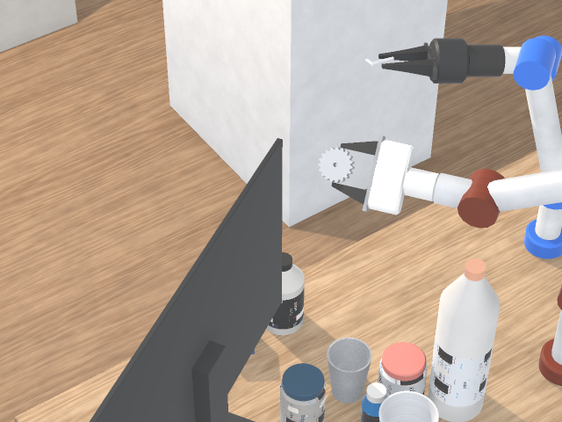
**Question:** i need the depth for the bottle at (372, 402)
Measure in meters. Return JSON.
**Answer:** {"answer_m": 2.05}

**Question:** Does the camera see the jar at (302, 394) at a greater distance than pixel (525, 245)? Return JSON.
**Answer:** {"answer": false}

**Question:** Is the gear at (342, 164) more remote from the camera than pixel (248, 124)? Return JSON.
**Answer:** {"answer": false}

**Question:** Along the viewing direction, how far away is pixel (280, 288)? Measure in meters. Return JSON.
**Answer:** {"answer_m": 2.14}

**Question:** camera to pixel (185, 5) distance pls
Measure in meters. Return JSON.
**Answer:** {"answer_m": 3.39}

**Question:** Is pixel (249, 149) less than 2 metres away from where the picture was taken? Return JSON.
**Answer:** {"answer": false}

